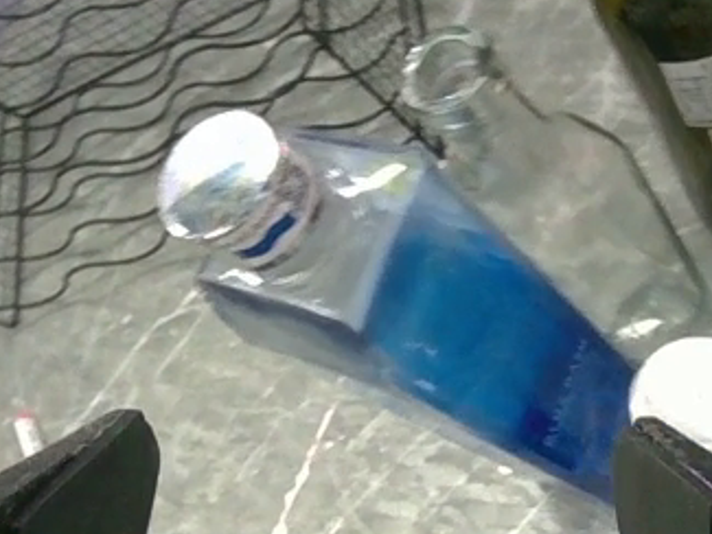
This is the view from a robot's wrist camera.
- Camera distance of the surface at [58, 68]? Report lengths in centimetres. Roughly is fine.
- 83 centimetres.
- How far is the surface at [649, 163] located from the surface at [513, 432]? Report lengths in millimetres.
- 252 millimetres.
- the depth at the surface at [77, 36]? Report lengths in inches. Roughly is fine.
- 33 inches.
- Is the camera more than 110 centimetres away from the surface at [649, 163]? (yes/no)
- No.
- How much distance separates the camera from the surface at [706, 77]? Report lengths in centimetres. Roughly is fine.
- 33 centimetres.
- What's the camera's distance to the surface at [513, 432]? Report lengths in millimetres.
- 316 millimetres.
